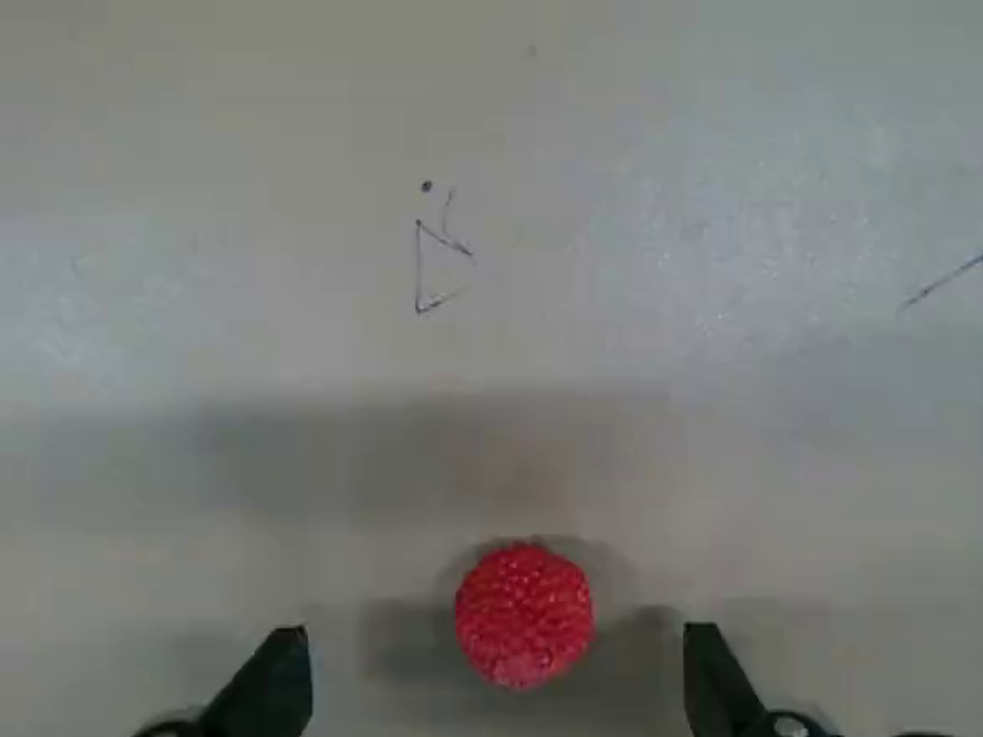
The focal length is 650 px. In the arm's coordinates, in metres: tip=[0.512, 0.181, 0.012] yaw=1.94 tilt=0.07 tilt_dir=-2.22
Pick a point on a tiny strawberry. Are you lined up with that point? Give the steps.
Tiny strawberry: at (524, 612)
Going straight down, the gripper lands at: (502, 630)
Gap right in the picture: about 0.006 m
Gap up in the picture: about 0.010 m
Picture right, in the arm's axes = (cos(yaw), sin(yaw)) = (cos(1.94), sin(1.94)) = (-0.361, 0.933)
Picture up, in the arm's axes = (-sin(yaw), cos(yaw)) = (-0.933, -0.361)
Move = gap right * picture right + gap up * picture up = 0.006 * (-0.361, 0.933) + 0.010 * (-0.933, -0.361) = (-0.011, 0.002) m
Goal = tip + move = (0.512, 0.181) + (-0.011, 0.002) = (0.501, 0.183) m
Distance to move = sqrt((-0.011)^2 + 0.002^2) = 0.011 m
Lined up (within 0.02 m)? 0.011 < 0.02, so yes
